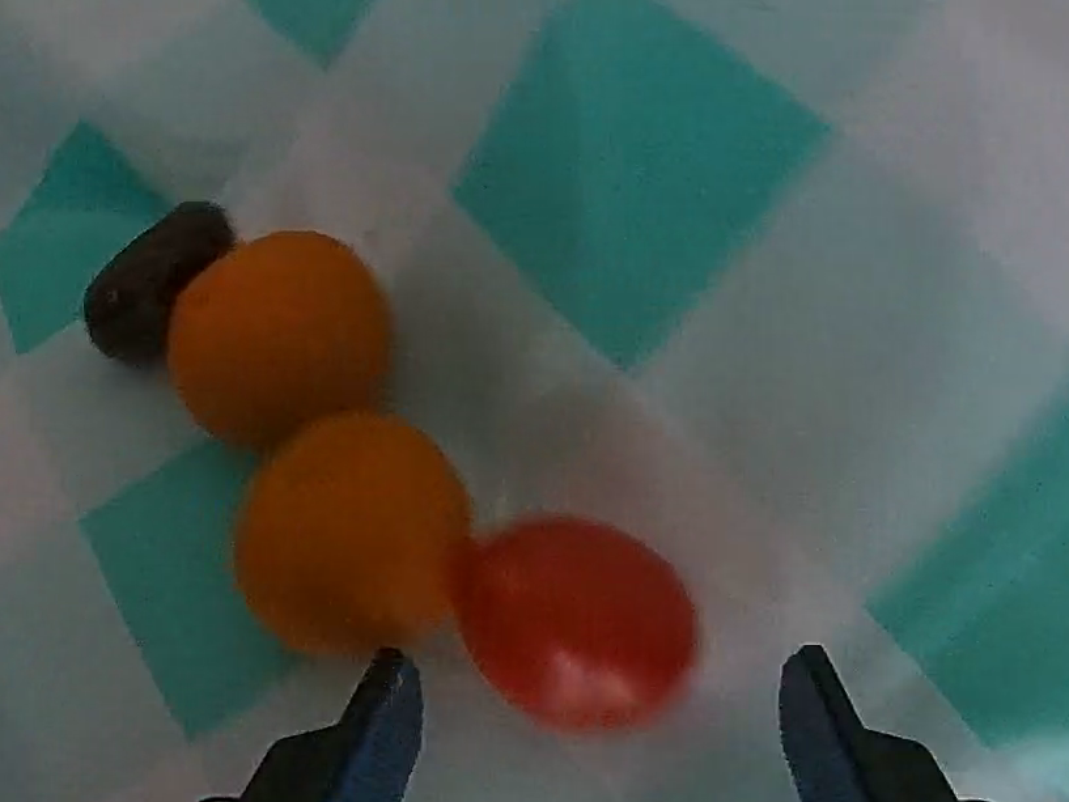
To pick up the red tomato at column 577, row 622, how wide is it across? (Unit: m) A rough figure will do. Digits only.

0.04

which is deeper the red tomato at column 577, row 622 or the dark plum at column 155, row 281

dark plum

